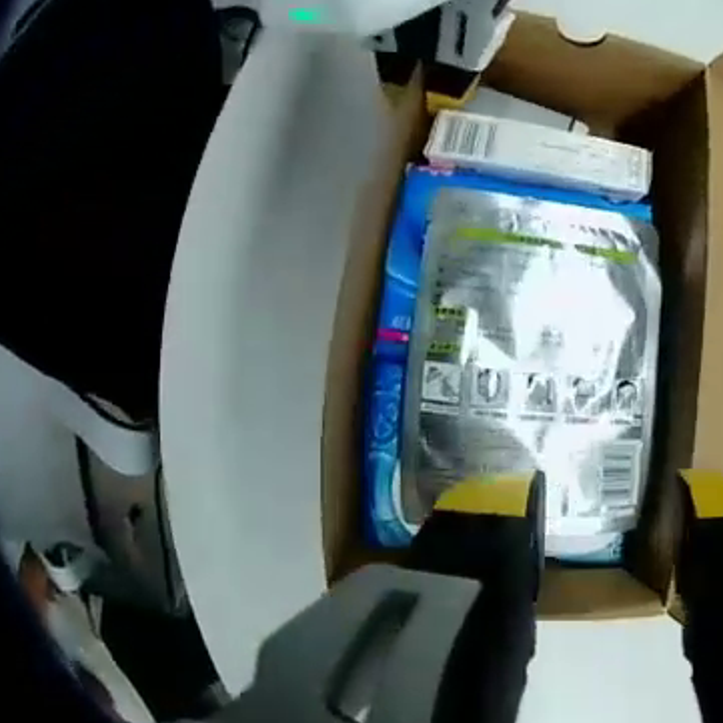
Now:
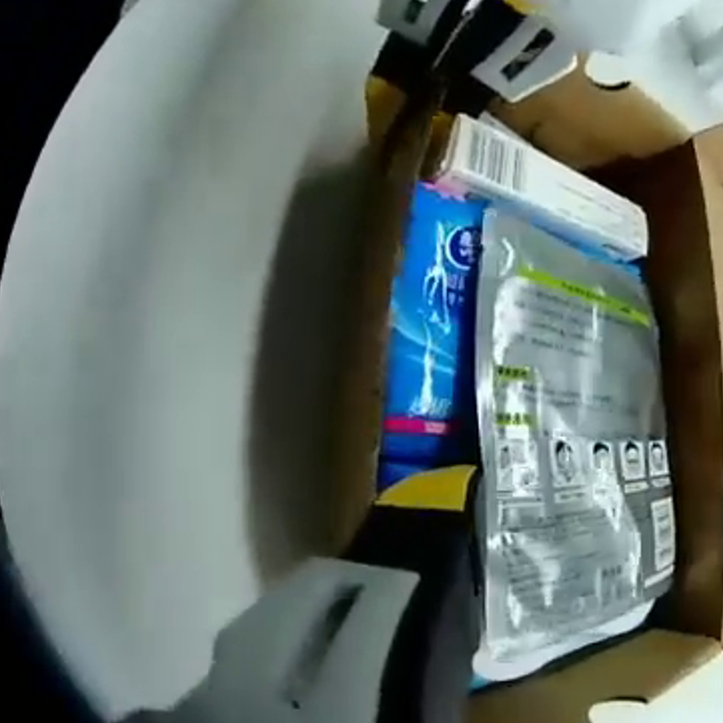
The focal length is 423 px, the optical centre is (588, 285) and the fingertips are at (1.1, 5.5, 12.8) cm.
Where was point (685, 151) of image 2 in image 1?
[699, 85]
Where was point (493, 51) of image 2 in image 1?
[439, 39]
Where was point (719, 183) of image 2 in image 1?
out of view
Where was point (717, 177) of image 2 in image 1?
out of view
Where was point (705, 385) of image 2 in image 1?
[696, 326]
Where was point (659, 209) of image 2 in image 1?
[683, 147]
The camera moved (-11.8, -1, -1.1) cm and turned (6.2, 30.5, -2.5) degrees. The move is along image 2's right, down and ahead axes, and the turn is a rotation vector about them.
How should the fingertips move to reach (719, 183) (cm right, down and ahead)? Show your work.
Same point in image 1: out of view, so can't triangulate
Depth by eye ≈ 29.8 cm
Right of the camera ≈ 9.8 cm
Down from the camera ≈ -7.6 cm
From the fingertips = (right, down, depth) - fingertips = (9.8, -7.6, 29.8) - (1.1, 5.5, 12.8) = (8.7, -13.1, 17.0) cm
Between the fingers? no
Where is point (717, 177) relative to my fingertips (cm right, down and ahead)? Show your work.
Same point in image 1: out of view, so can't triangulate
Depth by eye ≈ 29.7 cm
Right of the camera ≈ 9.7 cm
Down from the camera ≈ -8.0 cm
From the fingertips = (right, down, depth) - fingertips = (9.7, -8.0, 29.7) - (1.1, 5.5, 12.8) = (8.6, -13.5, 16.9) cm
Between the fingers? no
